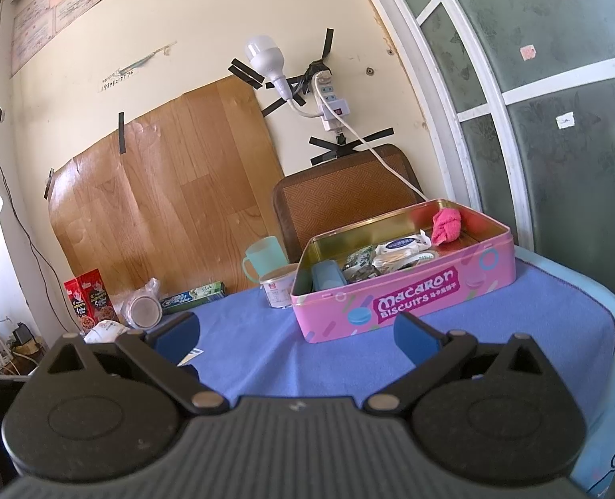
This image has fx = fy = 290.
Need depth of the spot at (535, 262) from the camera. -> 0.328m.
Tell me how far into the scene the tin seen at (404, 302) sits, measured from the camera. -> 0.334m.
